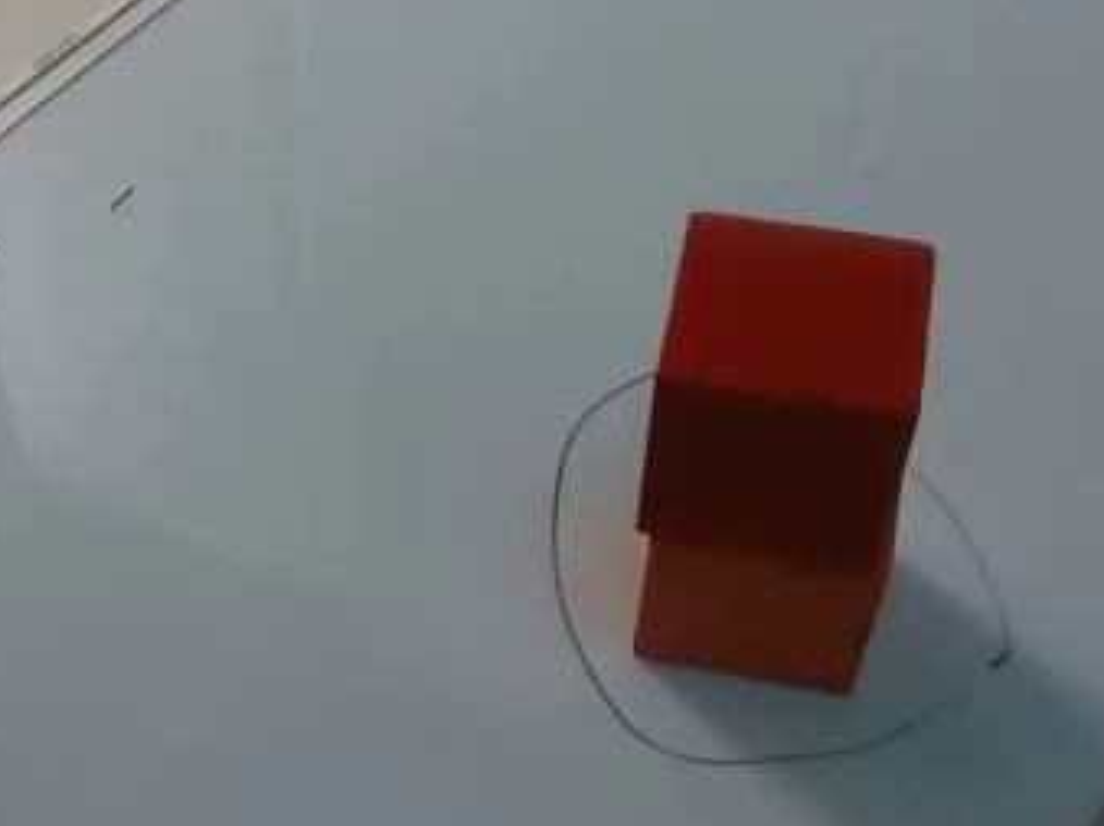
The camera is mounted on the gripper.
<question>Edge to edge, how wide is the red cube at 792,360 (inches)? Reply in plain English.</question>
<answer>1.9 in</answer>
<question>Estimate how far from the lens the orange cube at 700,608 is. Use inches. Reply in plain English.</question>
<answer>17.2 in or so.</answer>
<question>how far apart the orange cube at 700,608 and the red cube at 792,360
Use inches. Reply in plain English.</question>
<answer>roughly 2.9 in</answer>
